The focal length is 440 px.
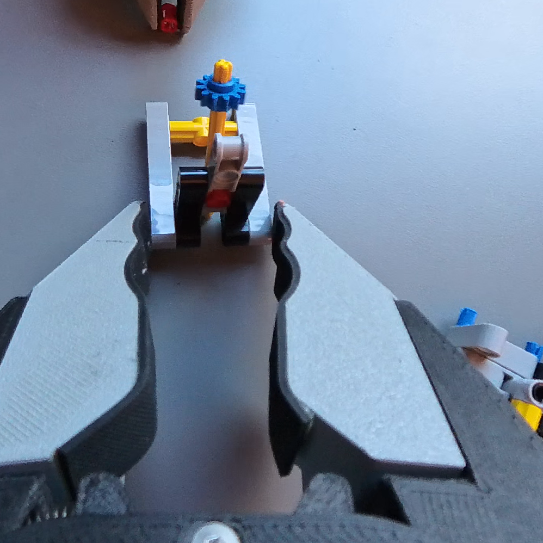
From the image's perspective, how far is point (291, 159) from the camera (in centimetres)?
16.5

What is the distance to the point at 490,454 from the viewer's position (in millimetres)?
71

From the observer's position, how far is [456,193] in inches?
7.01

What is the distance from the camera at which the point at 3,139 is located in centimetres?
14.1

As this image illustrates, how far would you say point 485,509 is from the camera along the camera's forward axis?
6.4cm

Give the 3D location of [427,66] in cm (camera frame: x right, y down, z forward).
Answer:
(6.2, -8.6, 18.7)

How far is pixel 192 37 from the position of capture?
166mm

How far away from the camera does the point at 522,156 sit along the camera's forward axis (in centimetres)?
18.8

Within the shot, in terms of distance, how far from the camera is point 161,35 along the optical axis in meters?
0.163

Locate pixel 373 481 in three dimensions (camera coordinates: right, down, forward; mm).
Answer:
(14, 30, 67)

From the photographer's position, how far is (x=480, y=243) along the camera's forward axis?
176mm
